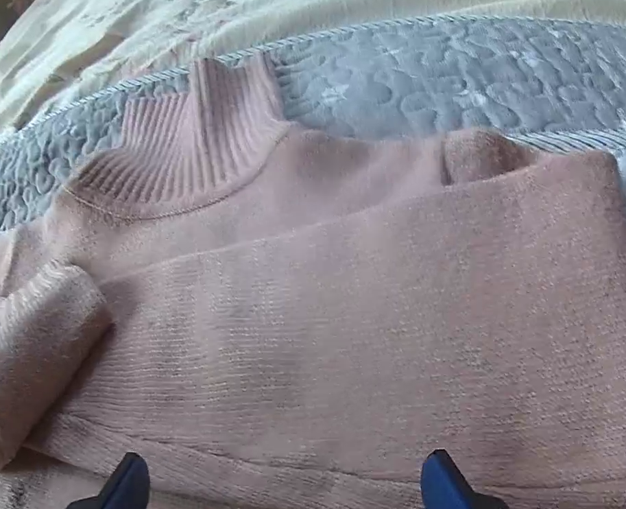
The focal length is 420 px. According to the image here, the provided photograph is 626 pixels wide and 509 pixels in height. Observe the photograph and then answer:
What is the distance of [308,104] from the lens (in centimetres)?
28.9

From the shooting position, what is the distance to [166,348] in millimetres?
198

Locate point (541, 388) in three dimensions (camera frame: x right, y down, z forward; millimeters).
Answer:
(84, 44, 132)

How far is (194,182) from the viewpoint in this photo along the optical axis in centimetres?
27.0

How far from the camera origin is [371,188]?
21.7cm

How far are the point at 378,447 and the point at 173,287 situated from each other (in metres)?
0.14

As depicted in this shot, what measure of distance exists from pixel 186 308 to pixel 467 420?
14.6 cm

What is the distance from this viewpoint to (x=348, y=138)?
0.23 meters

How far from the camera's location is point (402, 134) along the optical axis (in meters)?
0.24

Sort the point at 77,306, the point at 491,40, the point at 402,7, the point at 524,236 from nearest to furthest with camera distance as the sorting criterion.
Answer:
the point at 524,236
the point at 77,306
the point at 491,40
the point at 402,7

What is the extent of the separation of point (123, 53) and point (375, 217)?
442 mm

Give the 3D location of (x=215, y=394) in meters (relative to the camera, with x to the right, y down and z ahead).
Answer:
(-0.043, 0.061, 0.175)

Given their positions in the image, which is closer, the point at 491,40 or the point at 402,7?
the point at 491,40

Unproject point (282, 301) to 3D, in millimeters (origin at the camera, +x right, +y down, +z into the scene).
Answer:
(-14, 22, 192)

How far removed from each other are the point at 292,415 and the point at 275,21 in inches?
13.47

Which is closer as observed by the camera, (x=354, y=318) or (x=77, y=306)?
(x=354, y=318)

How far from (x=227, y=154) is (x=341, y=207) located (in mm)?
98

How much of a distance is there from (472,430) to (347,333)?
0.06m

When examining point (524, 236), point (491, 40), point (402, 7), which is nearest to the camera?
point (524, 236)

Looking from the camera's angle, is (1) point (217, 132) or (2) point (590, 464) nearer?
(2) point (590, 464)

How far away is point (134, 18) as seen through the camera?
49.9 centimetres

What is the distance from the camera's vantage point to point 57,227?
10.99 inches

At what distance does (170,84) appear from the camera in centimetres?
36.6
